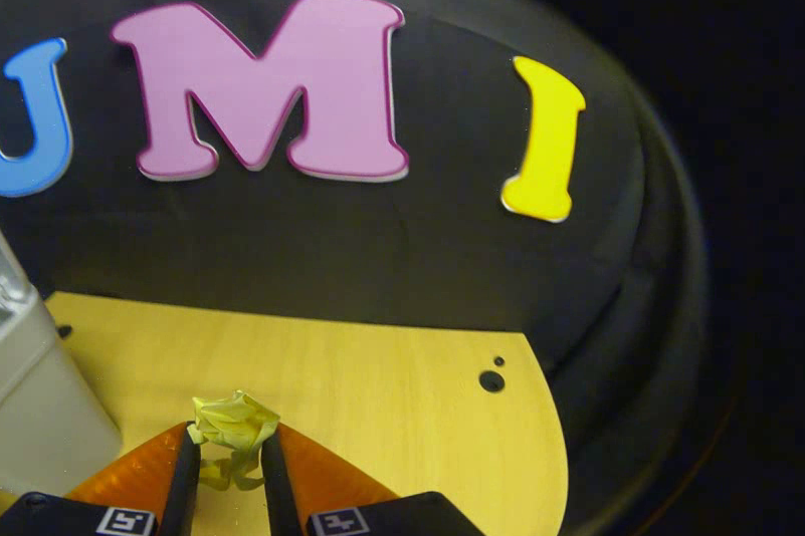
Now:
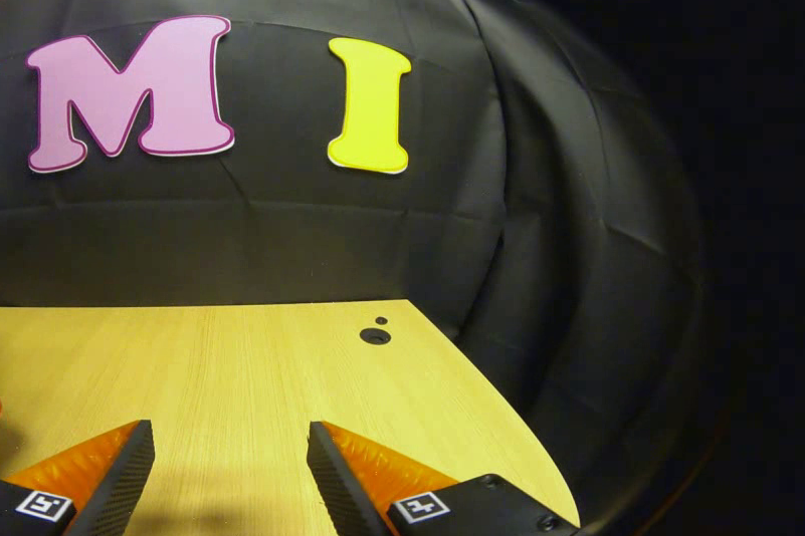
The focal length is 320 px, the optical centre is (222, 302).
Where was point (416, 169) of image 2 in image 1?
[573, 216]
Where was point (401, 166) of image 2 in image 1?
[563, 214]
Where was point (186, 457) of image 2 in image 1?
hidden
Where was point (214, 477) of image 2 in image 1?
hidden
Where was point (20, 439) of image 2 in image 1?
hidden
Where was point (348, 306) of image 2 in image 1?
[482, 335]
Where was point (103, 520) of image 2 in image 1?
on the gripper
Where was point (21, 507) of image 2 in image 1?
on the gripper
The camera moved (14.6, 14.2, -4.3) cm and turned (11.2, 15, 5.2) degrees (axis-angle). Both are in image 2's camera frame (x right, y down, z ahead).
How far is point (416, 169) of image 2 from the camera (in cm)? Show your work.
In image 1: (573, 216)
Lens distortion: too large to triangulate
Depth by eye: about 50.4 cm
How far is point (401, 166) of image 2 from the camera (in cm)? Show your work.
In image 1: (563, 214)
Lens distortion: too large to triangulate
Depth by eye: about 50.1 cm
